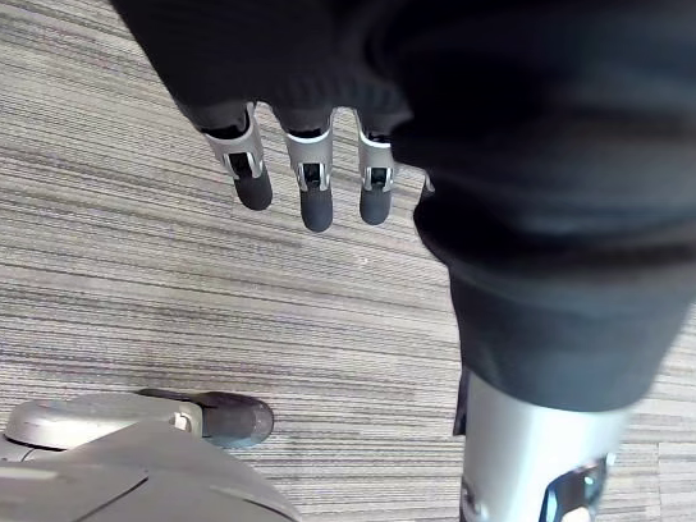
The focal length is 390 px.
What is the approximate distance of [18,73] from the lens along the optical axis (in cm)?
54.0

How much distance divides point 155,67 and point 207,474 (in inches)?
6.33

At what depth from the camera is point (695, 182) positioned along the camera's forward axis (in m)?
0.050

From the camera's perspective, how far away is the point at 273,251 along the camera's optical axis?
61.8 cm

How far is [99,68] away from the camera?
1.885 feet

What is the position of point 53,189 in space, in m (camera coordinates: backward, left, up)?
(-0.535, 0.389, 0.093)

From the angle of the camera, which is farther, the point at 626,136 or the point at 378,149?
the point at 378,149

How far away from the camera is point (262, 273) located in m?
0.608

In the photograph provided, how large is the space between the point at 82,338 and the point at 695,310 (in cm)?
127.1

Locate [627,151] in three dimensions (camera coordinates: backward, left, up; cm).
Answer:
(-4.8, -3.5, 1.4)

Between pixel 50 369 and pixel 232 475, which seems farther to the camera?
pixel 50 369

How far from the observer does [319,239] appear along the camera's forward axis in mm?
646

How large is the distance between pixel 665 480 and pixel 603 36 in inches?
45.06

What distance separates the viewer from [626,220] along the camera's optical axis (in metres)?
0.054

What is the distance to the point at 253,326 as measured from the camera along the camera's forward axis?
59.1 centimetres

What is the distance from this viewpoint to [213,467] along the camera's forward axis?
0.182 m

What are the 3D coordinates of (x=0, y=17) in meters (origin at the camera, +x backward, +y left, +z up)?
(-0.541, 0.465, 0.326)

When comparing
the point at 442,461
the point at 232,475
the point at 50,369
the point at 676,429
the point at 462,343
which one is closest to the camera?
the point at 462,343

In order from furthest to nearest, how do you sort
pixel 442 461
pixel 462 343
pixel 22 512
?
pixel 442 461 > pixel 22 512 > pixel 462 343

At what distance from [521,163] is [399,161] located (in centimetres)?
2.8

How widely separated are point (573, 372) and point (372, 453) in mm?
626

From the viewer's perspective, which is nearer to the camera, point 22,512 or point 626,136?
point 626,136

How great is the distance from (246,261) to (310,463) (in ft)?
1.062
